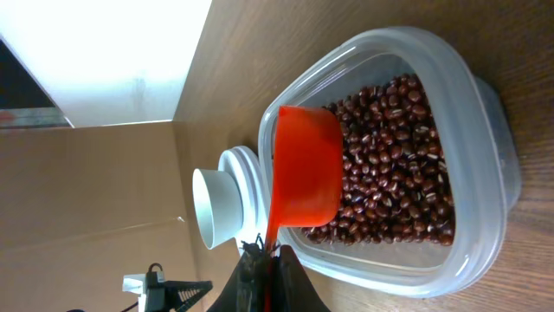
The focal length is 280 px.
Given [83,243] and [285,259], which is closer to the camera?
[285,259]

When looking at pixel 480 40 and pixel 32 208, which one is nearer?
pixel 480 40

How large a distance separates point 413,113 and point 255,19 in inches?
11.78

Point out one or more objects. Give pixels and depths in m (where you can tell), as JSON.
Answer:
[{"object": "bowl", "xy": [216, 208], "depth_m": 0.369}, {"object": "clear tub", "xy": [485, 226]}, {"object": "scoop", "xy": [305, 165], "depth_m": 0.120}, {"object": "dark red beans", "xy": [390, 165], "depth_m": 0.163}]

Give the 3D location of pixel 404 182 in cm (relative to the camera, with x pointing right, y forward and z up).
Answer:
(7.4, 15.8, -1.5)

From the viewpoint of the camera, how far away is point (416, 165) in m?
0.152

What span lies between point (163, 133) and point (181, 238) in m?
0.458

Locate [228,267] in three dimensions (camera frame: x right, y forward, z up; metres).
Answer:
(-0.111, 0.672, -0.268)

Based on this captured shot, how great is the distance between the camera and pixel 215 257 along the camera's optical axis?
2.588ft

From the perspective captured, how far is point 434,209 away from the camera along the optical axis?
0.146 meters

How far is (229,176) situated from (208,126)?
0.289 m

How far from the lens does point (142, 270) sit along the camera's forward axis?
3.536 ft

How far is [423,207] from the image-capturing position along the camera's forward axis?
0.492 feet

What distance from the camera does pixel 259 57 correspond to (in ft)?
1.266

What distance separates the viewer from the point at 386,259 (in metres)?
0.145

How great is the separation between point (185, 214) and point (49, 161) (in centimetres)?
53.2

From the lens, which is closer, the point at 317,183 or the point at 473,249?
the point at 473,249

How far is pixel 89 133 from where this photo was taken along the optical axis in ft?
3.612
